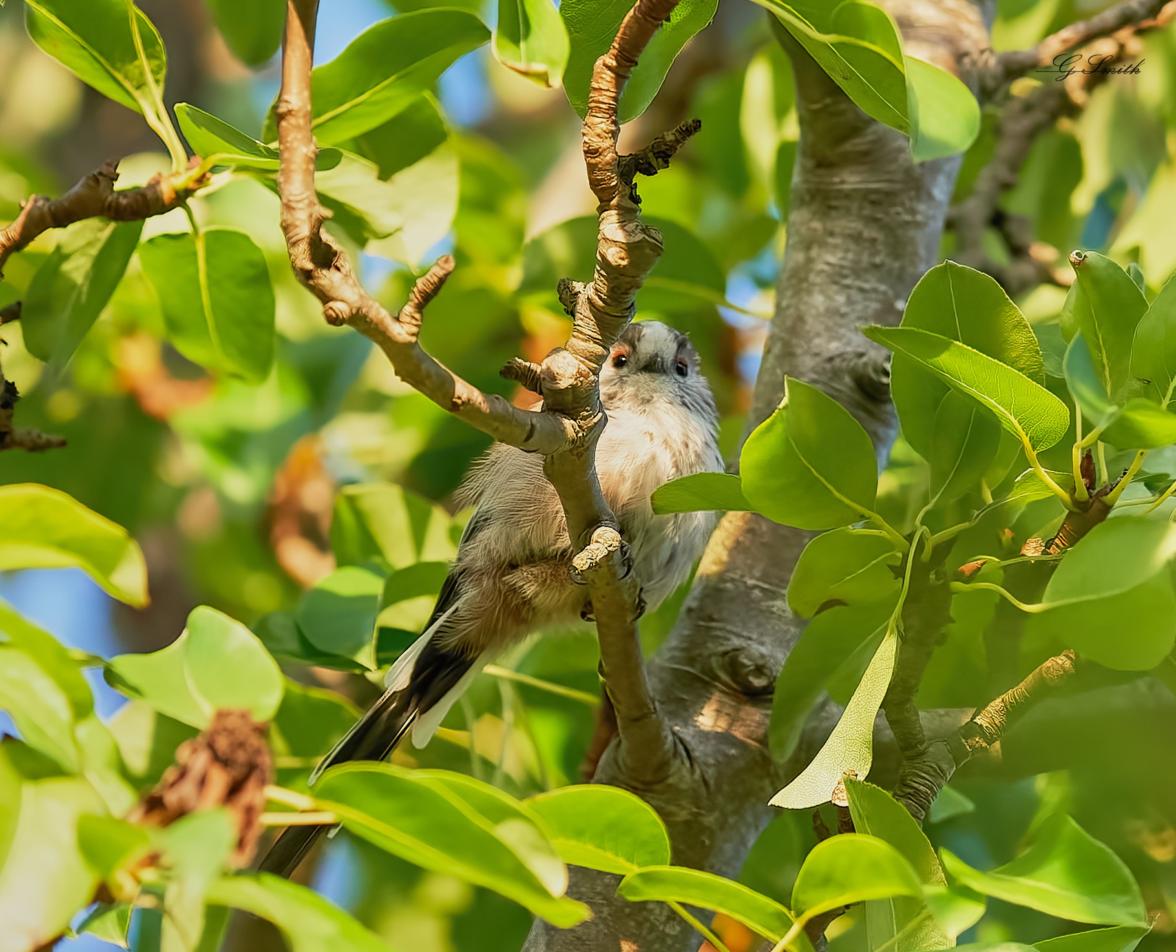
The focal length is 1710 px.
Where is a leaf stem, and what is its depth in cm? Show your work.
Pixel: (999, 593)
Edges: (953, 582), (1045, 610)
Span in the image = √((1045 - 953)² + (610 - 582)²) = 96 px
Actual span ≈ 1.9 cm
Depth = focal length · actual span / span in the image = 1710 · 1.9 / 96 = 33.8 cm
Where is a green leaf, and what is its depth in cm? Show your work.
Pixel: (447, 836)
Edges: (325, 775), (586, 906)
Span in the image = √((586 - 325)² + (906 - 775)²) = 292 px
Actual span ≈ 5.0 cm
Depth = focal length · actual span / span in the image = 1710 · 5.0 / 292 = 29.3 cm
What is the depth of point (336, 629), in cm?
43.1
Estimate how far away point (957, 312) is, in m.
0.343
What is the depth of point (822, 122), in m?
0.464
